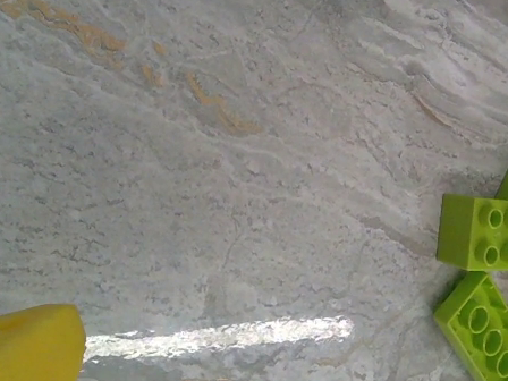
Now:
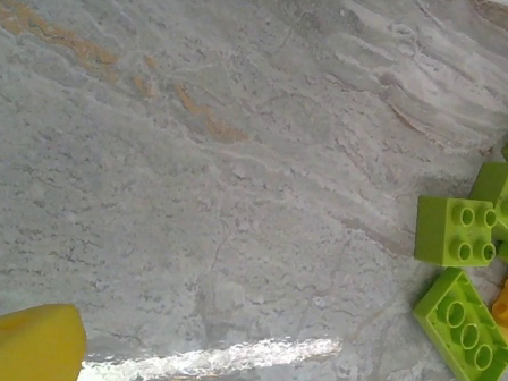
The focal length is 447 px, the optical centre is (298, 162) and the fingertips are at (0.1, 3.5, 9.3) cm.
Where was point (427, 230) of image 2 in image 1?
[451, 231]
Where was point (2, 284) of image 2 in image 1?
[2, 284]
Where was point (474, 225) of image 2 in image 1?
[502, 226]
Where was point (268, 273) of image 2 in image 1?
[282, 274]
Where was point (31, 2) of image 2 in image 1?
out of view
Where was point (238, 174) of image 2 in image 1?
[252, 169]
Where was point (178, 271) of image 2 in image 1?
[187, 272]
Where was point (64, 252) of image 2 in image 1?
[67, 251]
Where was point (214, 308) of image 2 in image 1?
[225, 311]
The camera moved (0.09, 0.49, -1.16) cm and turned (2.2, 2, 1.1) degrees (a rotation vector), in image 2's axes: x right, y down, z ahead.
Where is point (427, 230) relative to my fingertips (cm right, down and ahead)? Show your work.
In image 1: (451, 231)
Lens distortion: small
Without the rotation = (451, 231) rotated by (-2.2, -2, -1.1) degrees = (436, 245)
Shift in y = 245 − 230 = 15 px
Pixels from centre = 245 − 162 = 83 px
Depth = (focal length × move down − pixels from centre × move ahead) / shift = (447 × 0.49 − 83 × (-1.16)) / 15 = (219.03 − (-96.28)) / 15 = 315.31 / 15 = 21.0 cm
Right of the camera = (x − centre x) × depth / focal length = (427 − 298) × 21.0 / 447 = 6.1 cm
Down from the camera = (y − centre y) × depth / focal length = (230 − 162) × 21.0 / 447 = 3.2 cm
Offset = (right, down, depth) − fingertips = (6.1, 3.2, 21.0) − (0.1, 3.5, 9.3) = (6.0, -0.3, 11.7) cm
Would the fingertips close on that exact spot? no
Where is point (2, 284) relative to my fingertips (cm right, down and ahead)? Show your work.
In image 1: (2, 284)
Lens distortion: small
Without the rotation = (2, 284) rotated by (-2.2, -2, -1.1) degrees = (-22, 312)
Shift in y = 312 − 284 = 28 px
Pixels from centre = 312 − 162 = 150 px
Depth = (focal length × move down − pixels from centre × move ahead) / shift = (447 × 0.49 − 150 × (-1.16)) / 28 = (219.03 − (-174)) / 28 = 393.03 / 28 = 14.0 cm
Right of the camera ≈ -9.4 cm
Down from the camera ≈ 3.9 cm
Offset = (right, down, depth) − fingertips = (-9.4, 3.9, 14.0) − (0.1, 3.5, 9.3) = (-9.5, 0.4, 4.7) cm
Would the fingertips close on that exact spot? no
